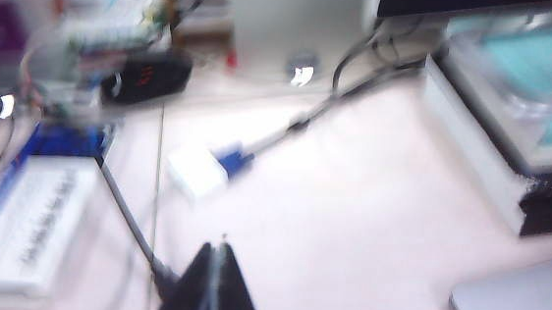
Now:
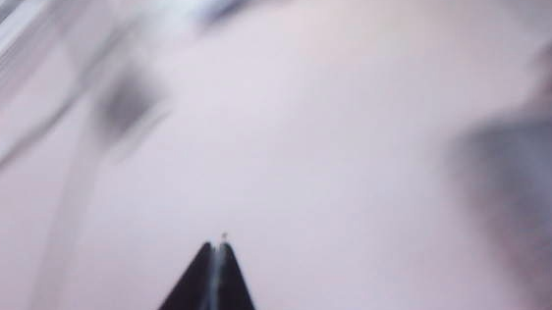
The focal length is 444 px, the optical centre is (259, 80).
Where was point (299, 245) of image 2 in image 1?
out of view
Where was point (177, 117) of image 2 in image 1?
hidden
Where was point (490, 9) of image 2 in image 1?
[476, 142]
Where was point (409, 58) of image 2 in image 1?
[406, 197]
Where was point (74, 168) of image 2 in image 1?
out of view
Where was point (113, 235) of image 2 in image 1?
out of view
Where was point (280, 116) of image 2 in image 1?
[299, 277]
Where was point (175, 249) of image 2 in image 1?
out of view
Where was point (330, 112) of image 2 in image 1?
[341, 269]
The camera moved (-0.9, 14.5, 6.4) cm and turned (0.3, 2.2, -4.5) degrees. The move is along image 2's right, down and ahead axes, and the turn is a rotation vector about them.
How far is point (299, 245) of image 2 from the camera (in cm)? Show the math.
In image 1: out of view, so can't triangulate
Estimated depth ≈ 23.6 cm
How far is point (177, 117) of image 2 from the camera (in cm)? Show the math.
In image 1: hidden, so can't triangulate
Estimated depth ≈ 30.8 cm
